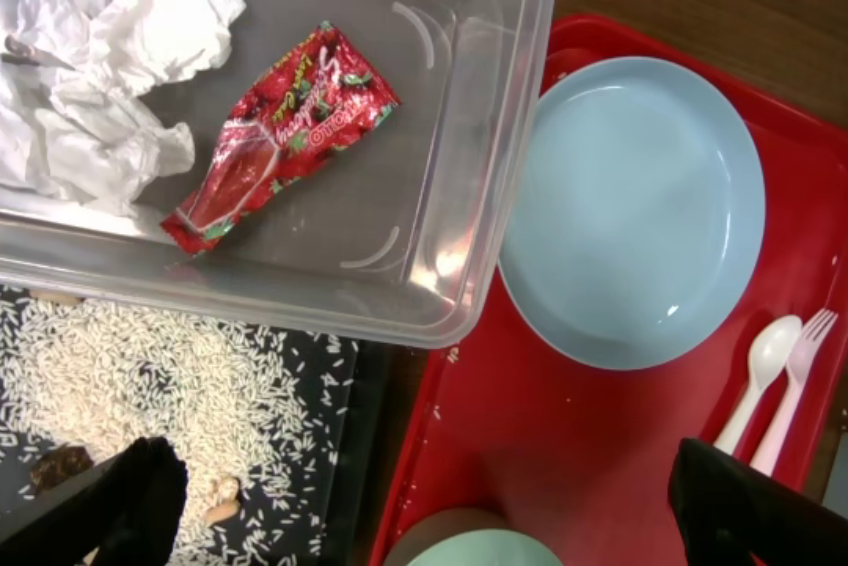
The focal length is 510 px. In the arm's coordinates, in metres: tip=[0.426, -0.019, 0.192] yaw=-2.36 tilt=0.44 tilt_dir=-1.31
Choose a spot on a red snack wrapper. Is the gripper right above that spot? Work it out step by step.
Red snack wrapper: at (321, 99)
Going straight down, the gripper lands at: (348, 315)
Gap right in the image ≈ -0.015 m
Gap up in the image ≈ 0.114 m
Image right, in the arm's axes = (cos(yaw), sin(yaw)) = (cos(-2.36), sin(-2.36)) = (-0.710, -0.704)
Image up, in the arm's axes = (-sin(yaw), cos(yaw)) = (0.704, -0.710)
Move = gap right × image right + gap up × image up = -0.015 × (-0.710, -0.704) + 0.114 × (0.704, -0.710) = (0.091, -0.070) m
Goal = tip + move = (0.426, -0.019) + (0.091, -0.070) = (0.517, -0.089) m
Distance to move = √(0.091² + (-0.070)²) = 0.115 m
Lined up (within 0.02 m)? 0.115 ≥ 0.02, so no
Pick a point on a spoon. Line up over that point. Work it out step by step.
Spoon: at (770, 348)
Going straight down, the gripper lands at: (348, 315)
Gap right in the image ≈ 0.291 m
Gap up in the image ≈ -0.030 m
Image right, in the arm's axes = (cos(yaw), sin(yaw)) = (cos(-2.36), sin(-2.36)) = (-0.710, -0.704)
Image up, in the arm's axes = (-sin(yaw), cos(yaw)) = (0.704, -0.710)
Move = gap right × image right + gap up × image up = 0.291 × (-0.710, -0.704) + (-0.030) × (0.704, -0.710) = (-0.228, -0.184) m
Goal = tip + move = (0.426, -0.019) + (-0.228, -0.184) = (0.198, -0.203) m
Distance to move = √((-0.228)² + (-0.184)²) = 0.293 m
Lined up already (within 0.02 m)? 0.293 ≥ 0.02, so no
